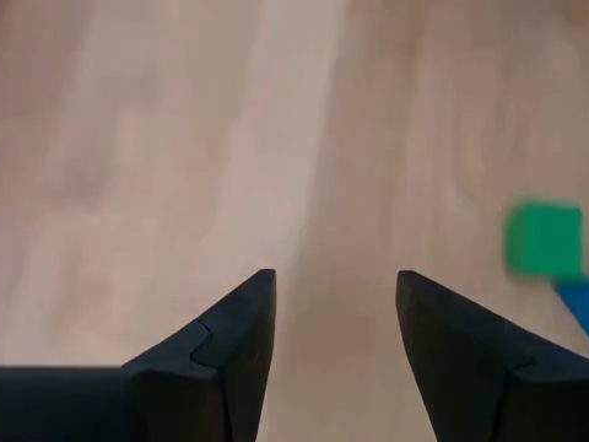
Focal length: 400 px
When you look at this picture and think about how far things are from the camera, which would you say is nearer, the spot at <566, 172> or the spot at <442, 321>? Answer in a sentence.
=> When the spot at <566, 172> and the spot at <442, 321> are compared by distance to the camera, the closer is the spot at <442, 321>.
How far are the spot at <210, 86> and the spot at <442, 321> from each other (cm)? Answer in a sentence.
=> The 3D distance between the spot at <210, 86> and the spot at <442, 321> comes to 18.7 centimeters.
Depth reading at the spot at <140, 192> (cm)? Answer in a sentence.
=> The distance between the camera and the spot at <140, 192> comes out to 21.2 centimeters.
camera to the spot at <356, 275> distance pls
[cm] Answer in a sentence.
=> The range from the camera to the spot at <356, 275> is 20.8 centimeters.
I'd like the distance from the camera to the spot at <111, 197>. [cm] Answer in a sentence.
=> The distance between the lens and the spot at <111, 197> is 21.1 centimeters.
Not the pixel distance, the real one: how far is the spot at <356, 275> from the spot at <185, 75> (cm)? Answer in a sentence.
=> The actual distance between the spot at <356, 275> and the spot at <185, 75> is close to 14.4 centimeters.
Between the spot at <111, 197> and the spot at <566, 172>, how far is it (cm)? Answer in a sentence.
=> The direct distance between the spot at <566, 172> and the spot at <111, 197> works out to 24.9 centimeters.
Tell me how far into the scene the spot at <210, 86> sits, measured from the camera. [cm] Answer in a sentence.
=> The z-distance from the camera to the spot at <210, 86> is 22.0 centimeters.
